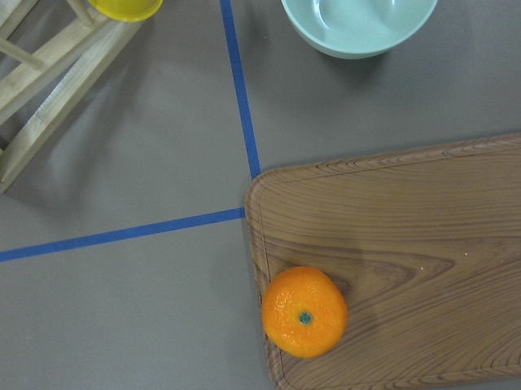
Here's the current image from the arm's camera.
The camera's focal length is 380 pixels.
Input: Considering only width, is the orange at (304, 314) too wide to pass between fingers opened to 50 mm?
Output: yes
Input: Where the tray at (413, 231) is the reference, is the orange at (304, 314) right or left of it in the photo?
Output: left
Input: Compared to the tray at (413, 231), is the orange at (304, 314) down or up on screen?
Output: down
